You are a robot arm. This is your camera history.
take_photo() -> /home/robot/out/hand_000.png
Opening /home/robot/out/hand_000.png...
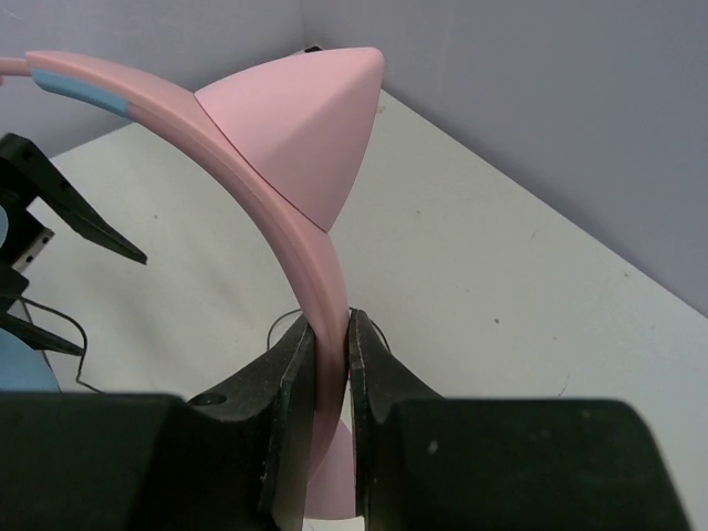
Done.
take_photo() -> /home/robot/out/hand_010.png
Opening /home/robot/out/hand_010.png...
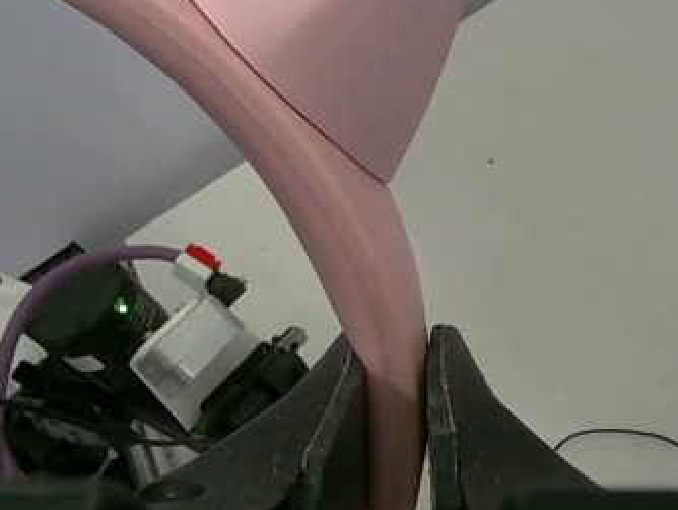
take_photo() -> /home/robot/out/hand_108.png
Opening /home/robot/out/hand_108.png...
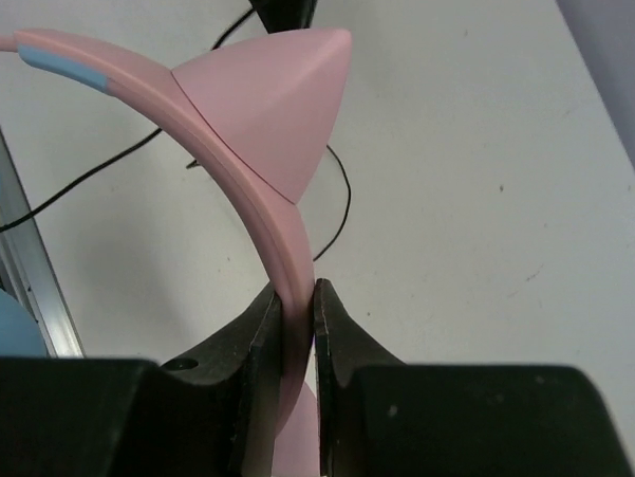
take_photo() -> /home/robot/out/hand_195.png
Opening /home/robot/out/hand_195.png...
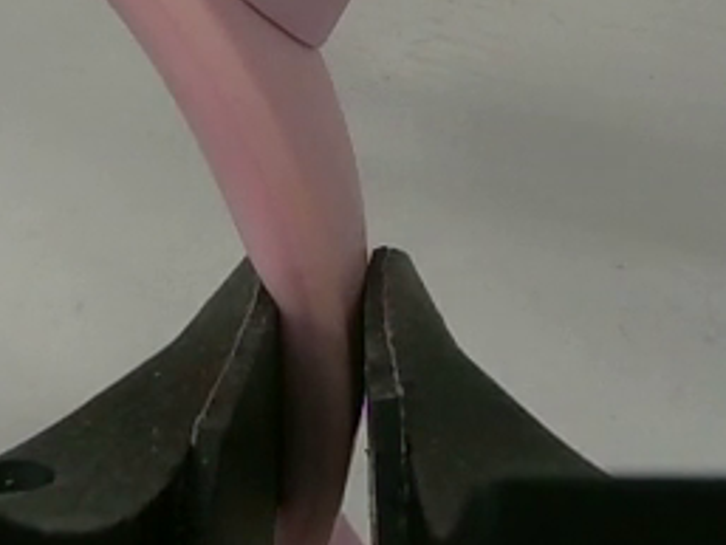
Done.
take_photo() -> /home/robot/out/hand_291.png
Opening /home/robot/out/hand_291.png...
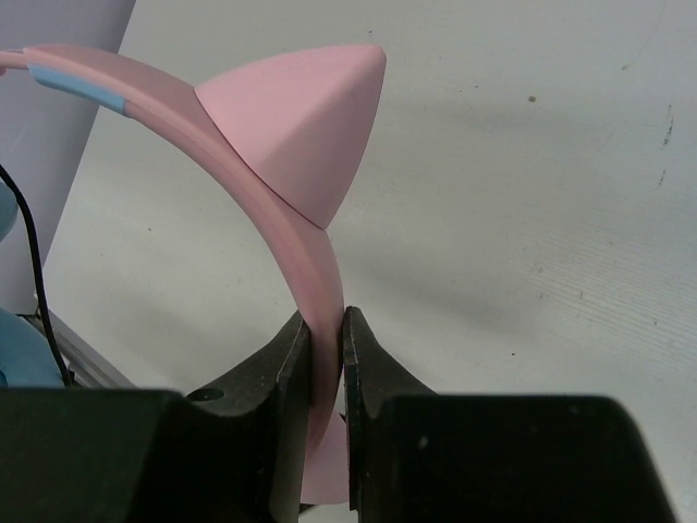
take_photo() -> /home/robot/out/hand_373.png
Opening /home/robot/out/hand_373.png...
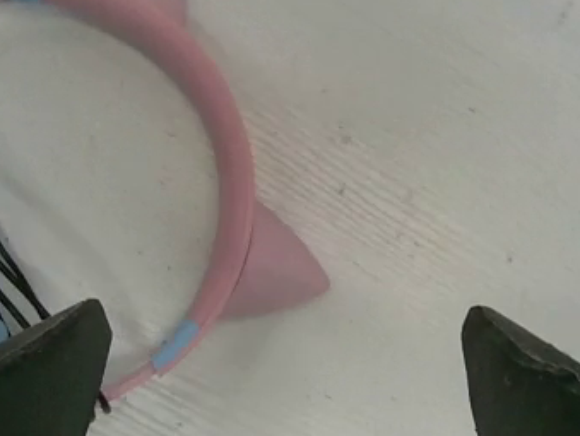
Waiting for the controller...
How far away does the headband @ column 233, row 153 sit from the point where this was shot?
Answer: 290 millimetres
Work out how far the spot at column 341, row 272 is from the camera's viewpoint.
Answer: 296 millimetres
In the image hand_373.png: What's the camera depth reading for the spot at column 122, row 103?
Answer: 295 millimetres
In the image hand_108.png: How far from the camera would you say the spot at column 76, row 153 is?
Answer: 380 millimetres
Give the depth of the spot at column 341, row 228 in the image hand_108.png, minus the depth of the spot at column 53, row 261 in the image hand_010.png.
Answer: -554 millimetres
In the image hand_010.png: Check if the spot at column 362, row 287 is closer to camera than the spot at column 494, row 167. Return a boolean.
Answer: true
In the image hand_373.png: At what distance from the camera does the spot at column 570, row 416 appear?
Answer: 89 millimetres
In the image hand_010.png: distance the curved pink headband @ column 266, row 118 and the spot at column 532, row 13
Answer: 901 millimetres
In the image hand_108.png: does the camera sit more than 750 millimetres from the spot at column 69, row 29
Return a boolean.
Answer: false
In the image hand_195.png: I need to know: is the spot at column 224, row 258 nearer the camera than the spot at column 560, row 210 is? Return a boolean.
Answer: false
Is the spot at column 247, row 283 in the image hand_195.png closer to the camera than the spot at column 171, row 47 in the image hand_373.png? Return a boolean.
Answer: true
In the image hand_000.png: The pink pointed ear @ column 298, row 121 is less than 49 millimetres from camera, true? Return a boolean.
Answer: false
